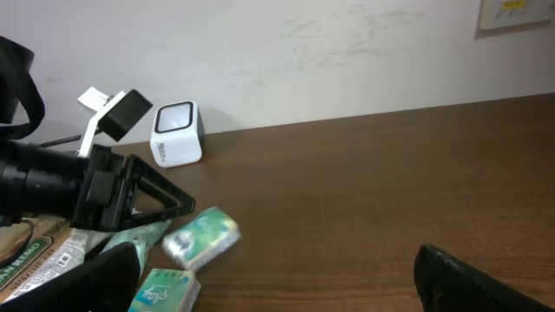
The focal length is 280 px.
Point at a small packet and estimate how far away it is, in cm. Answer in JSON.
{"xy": [193, 245], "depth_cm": 30.9}
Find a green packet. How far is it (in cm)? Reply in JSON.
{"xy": [170, 287], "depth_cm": 26.5}
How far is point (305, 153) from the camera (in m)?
0.509
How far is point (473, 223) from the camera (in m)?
0.310
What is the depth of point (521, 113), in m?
0.512
